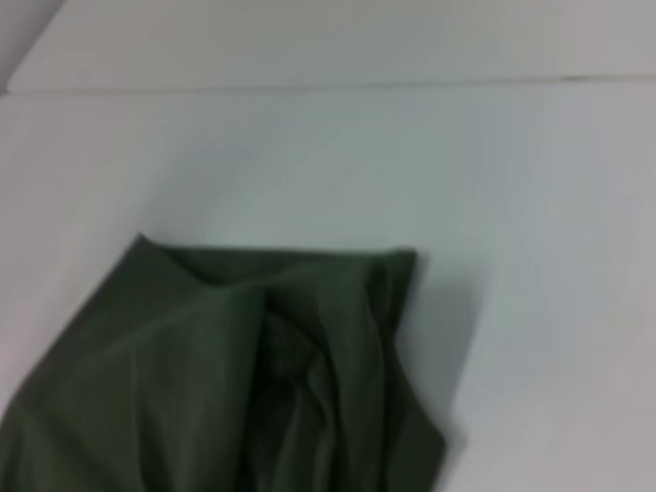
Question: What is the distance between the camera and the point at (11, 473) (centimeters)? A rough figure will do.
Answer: Looks like 41 cm.

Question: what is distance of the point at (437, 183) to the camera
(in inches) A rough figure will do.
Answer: Roughly 16 in.

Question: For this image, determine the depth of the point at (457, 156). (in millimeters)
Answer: It's roughly 401 mm from the lens.

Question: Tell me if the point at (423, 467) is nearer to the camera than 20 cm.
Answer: no

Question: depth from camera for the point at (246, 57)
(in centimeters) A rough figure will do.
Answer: The depth is 58 cm.

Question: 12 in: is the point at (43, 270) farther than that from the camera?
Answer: yes

